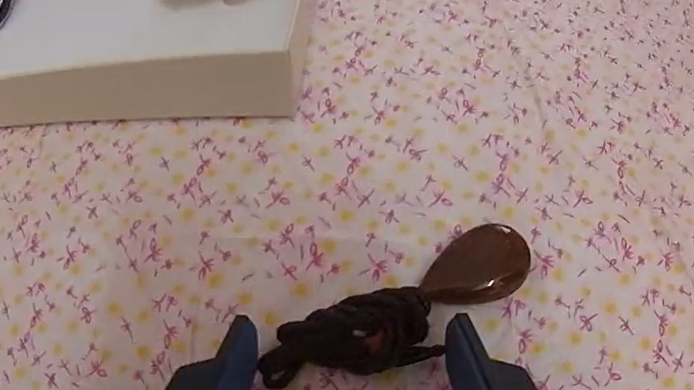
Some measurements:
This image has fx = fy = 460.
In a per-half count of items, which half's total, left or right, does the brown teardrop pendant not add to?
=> left
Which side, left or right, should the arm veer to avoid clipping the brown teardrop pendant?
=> left
